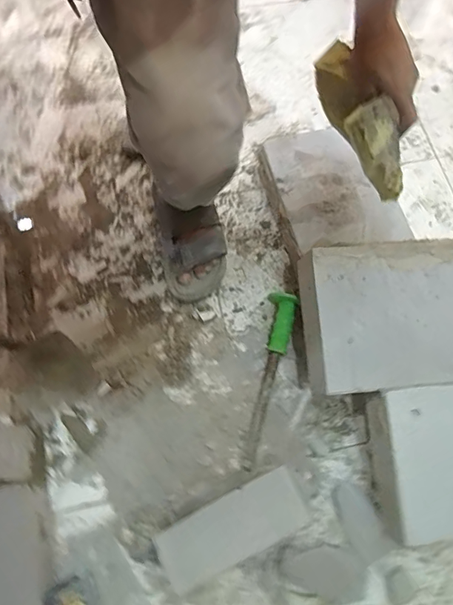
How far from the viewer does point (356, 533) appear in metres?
0.622

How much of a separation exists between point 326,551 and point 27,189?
814 millimetres

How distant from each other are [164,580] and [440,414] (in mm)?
451

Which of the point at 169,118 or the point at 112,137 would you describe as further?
the point at 112,137

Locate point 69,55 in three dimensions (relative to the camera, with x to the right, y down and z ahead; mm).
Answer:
(-349, -547, 948)

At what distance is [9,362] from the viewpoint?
2.325ft

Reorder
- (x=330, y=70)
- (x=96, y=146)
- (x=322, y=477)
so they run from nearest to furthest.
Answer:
(x=330, y=70)
(x=322, y=477)
(x=96, y=146)

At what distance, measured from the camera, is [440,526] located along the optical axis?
0.551m

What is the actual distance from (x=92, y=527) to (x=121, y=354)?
0.860 ft

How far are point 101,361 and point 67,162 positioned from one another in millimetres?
418

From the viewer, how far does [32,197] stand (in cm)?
82.8

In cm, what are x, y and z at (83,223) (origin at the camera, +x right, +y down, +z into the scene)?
(-27.1, -14.9, 80.9)

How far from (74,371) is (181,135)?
40.0cm

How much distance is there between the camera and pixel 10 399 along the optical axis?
69.7 cm

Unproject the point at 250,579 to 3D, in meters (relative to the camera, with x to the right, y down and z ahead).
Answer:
(0.034, 0.390, 0.604)

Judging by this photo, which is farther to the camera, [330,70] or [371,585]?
[371,585]

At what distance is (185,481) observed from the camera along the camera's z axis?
649 millimetres

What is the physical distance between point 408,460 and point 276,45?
35.23 inches

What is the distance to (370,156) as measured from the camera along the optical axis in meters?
0.499

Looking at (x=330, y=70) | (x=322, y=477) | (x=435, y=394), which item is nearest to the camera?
(x=330, y=70)

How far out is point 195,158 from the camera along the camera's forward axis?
0.372 m

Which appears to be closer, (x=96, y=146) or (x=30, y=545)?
(x=30, y=545)

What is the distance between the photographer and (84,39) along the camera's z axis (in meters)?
0.960
